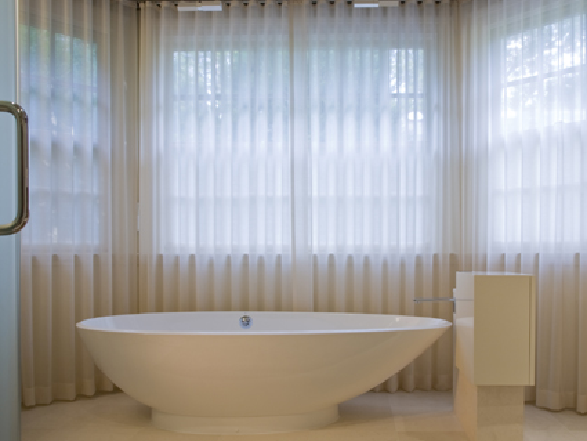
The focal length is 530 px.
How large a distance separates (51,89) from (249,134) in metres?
1.25

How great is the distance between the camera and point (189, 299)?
3.68m

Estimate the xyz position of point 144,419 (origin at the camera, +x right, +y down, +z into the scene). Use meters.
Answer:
(-0.83, 1.11, 2.99)

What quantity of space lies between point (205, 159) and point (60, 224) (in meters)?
1.00

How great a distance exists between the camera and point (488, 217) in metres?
3.32

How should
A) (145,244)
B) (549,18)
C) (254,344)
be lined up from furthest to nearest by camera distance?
(145,244) > (549,18) > (254,344)

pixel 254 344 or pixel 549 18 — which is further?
pixel 549 18

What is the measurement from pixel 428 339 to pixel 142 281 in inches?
79.9

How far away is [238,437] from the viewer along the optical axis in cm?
265

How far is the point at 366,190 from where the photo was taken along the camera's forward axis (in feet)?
11.7

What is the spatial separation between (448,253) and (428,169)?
58cm

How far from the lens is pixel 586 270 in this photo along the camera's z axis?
2.91 meters

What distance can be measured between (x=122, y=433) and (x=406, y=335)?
156cm

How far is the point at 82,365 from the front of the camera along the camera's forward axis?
3538 millimetres

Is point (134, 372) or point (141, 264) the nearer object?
point (134, 372)

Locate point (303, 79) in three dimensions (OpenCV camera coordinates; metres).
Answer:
(0.07, -0.95, 3.60)

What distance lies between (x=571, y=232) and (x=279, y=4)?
244 centimetres

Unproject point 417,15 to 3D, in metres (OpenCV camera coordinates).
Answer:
(0.84, -1.38, 3.54)

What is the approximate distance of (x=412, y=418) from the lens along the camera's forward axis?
9.45 ft

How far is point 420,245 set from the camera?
137 inches

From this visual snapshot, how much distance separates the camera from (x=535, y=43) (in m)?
3.14

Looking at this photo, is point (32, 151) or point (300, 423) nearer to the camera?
point (300, 423)

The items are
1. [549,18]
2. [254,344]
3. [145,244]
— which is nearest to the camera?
[254,344]
